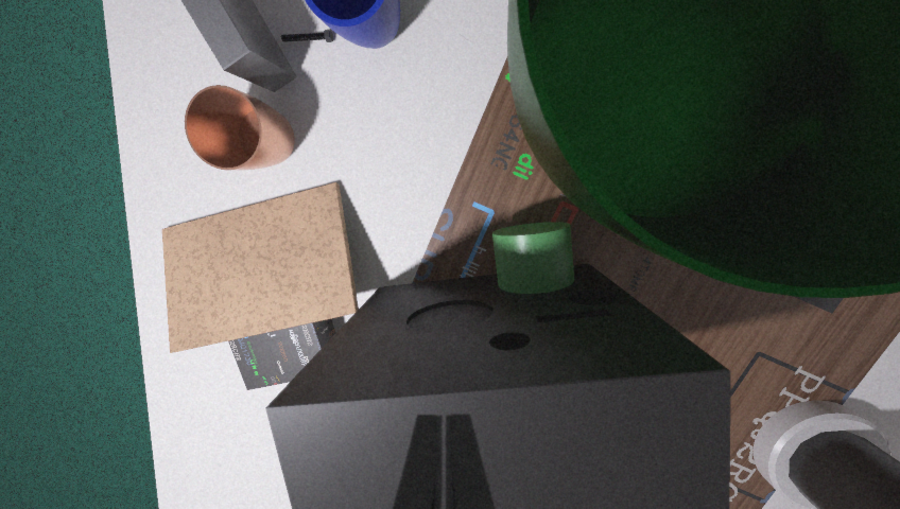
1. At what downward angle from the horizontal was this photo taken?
78°
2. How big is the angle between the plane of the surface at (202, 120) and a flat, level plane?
88°
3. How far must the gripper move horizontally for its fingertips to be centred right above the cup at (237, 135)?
191 mm
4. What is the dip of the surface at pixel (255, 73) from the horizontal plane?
90°
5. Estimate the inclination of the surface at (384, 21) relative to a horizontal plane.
87°
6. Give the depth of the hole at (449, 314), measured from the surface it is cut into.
3 mm
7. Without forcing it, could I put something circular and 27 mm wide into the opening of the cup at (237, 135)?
Yes
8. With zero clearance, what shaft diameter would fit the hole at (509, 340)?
20 mm
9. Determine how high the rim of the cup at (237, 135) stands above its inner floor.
48 mm
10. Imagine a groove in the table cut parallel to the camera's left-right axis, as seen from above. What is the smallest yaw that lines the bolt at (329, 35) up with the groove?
1°
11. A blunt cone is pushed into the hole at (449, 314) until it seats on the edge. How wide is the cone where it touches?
53 mm
